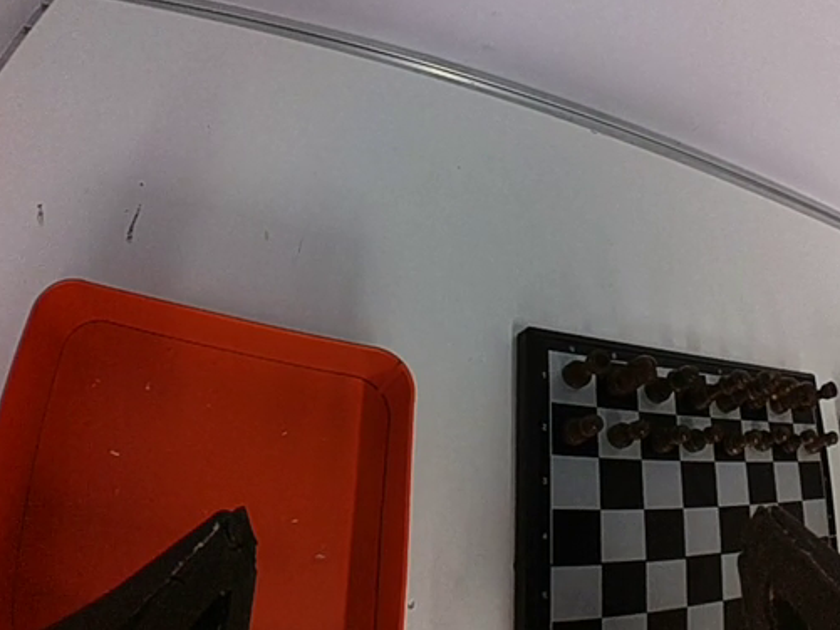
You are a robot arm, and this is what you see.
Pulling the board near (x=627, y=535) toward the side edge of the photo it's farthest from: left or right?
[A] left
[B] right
A
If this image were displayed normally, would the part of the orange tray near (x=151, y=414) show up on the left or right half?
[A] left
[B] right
A
